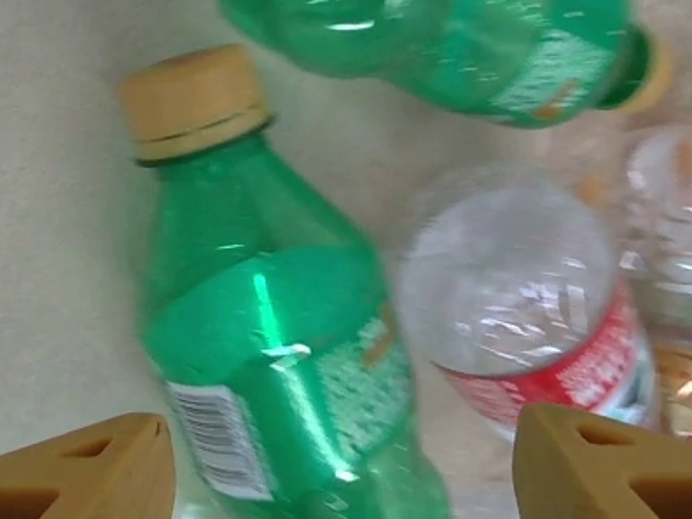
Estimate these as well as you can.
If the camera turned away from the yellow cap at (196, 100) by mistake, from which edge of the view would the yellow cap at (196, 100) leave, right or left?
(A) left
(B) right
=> (A)
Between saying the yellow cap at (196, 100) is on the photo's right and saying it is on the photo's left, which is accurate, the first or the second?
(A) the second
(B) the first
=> (A)
